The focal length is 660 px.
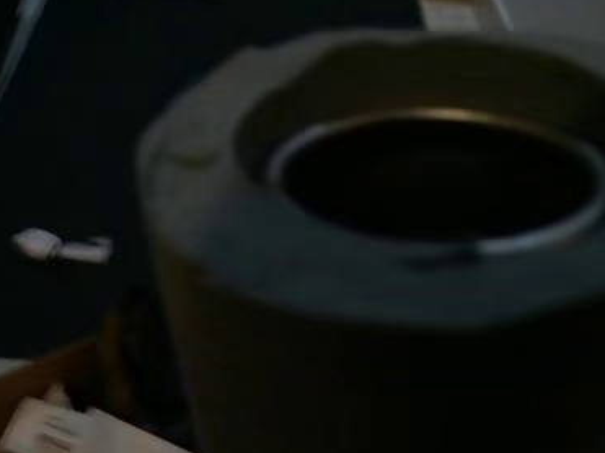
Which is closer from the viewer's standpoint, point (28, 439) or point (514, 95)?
point (514, 95)

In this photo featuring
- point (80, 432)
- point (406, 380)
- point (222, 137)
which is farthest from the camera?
point (80, 432)

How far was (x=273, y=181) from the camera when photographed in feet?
0.28

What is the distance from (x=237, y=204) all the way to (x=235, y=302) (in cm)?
1.2

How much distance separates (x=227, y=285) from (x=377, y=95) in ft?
0.15

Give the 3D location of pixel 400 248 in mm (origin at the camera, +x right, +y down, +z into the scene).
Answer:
(9, 2, 63)

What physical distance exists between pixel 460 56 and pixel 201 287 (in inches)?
2.09

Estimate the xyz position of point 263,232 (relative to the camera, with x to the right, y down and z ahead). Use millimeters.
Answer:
(-4, 1, 67)

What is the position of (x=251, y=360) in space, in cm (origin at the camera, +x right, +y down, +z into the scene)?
(-0.5, 1.3, 6.5)

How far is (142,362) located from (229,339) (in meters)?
0.64

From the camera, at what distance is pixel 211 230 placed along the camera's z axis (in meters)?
0.07

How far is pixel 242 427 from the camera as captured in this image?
72 millimetres

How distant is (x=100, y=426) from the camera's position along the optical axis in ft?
2.15

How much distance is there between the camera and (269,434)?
0.07 meters

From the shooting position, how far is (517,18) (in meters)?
1.46

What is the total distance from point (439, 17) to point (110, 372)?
1324 mm

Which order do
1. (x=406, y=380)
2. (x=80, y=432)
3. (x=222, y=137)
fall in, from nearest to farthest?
(x=406, y=380)
(x=222, y=137)
(x=80, y=432)

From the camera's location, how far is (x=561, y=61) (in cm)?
8.7

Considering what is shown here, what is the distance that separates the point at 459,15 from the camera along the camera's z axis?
5.613 ft

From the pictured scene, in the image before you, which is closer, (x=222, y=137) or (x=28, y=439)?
(x=222, y=137)

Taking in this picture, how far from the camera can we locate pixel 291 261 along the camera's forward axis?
63 millimetres

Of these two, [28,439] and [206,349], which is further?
[28,439]

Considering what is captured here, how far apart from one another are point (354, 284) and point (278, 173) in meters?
0.03
